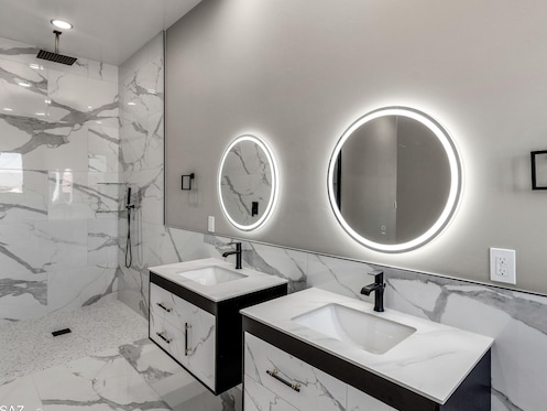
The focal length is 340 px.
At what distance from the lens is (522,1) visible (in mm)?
1163

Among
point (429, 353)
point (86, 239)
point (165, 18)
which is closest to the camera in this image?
point (429, 353)

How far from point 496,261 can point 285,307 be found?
864 millimetres

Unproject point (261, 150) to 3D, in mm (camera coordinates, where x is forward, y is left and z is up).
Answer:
(2209, 77, 358)

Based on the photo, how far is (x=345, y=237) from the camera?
69.1 inches

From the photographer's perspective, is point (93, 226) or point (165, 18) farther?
point (93, 226)

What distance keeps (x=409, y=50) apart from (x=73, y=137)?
12.0ft

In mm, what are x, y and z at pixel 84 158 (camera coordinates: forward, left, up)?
(3899, 2129, 537)

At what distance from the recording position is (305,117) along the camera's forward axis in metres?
1.93

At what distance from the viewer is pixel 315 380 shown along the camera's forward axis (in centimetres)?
121

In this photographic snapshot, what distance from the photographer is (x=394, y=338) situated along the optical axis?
4.64ft

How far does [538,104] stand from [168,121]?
279 centimetres

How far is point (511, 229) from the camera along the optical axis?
1.22m

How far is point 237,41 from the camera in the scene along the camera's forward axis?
2385 mm

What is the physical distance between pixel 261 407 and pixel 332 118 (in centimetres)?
138

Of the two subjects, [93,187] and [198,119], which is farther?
[93,187]

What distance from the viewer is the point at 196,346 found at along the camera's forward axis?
1843 millimetres

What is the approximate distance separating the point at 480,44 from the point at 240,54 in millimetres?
1553

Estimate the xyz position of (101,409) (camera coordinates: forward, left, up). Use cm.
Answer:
(217, 105, -125)

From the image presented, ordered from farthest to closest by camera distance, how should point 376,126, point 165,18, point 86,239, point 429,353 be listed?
1. point 86,239
2. point 165,18
3. point 376,126
4. point 429,353

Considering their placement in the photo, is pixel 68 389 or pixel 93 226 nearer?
pixel 68 389

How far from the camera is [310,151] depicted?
1.91 metres

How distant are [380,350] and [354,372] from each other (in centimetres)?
44
